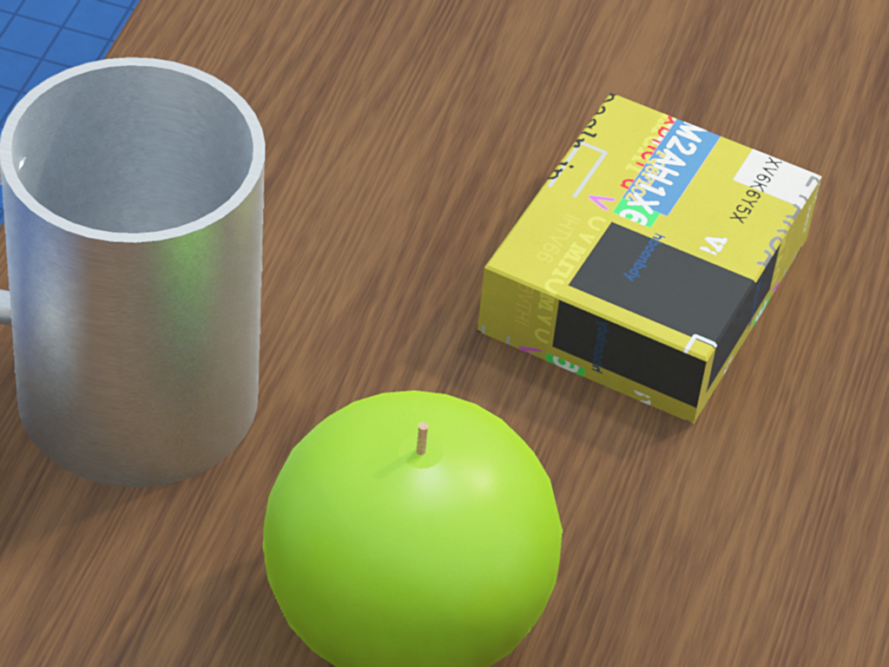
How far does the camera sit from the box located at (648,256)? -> 0.814 m
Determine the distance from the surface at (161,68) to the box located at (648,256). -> 0.159 m
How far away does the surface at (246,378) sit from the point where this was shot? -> 0.776 m
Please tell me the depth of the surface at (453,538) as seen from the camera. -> 0.692 m
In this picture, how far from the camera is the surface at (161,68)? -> 0.751 m
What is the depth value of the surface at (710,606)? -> 0.766 m
